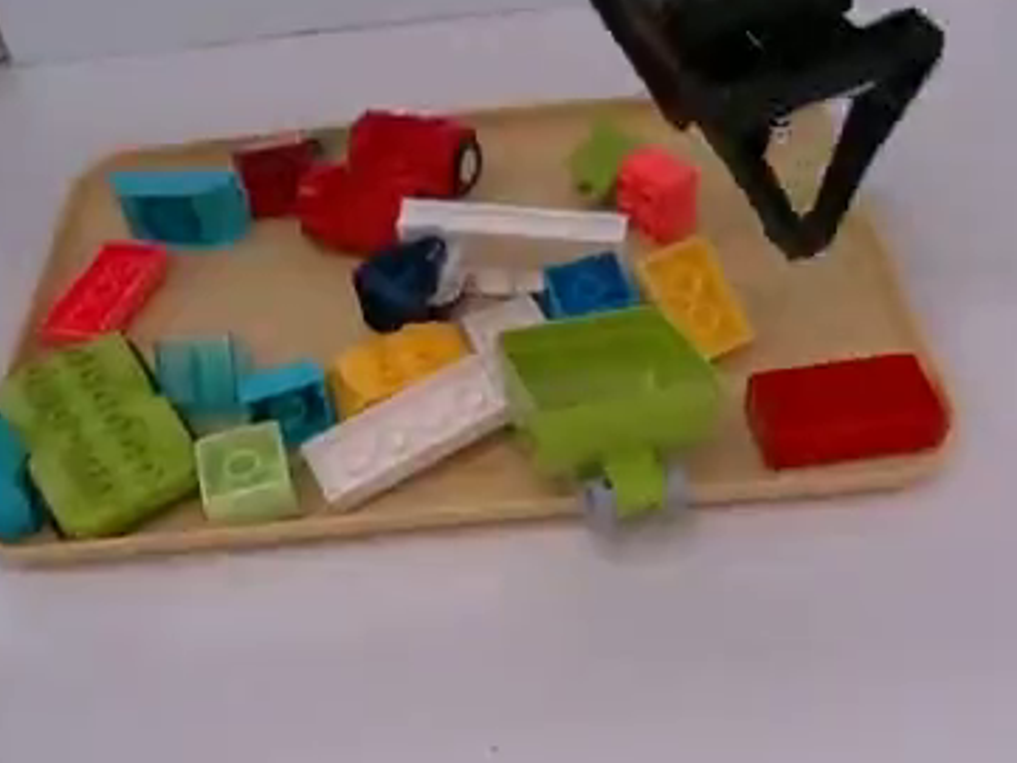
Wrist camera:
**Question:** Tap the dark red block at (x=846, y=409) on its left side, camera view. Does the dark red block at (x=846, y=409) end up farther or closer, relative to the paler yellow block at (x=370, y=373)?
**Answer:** farther

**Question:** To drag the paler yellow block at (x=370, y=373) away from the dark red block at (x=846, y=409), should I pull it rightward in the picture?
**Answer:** no

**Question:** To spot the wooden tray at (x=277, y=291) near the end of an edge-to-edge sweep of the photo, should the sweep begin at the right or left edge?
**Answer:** right

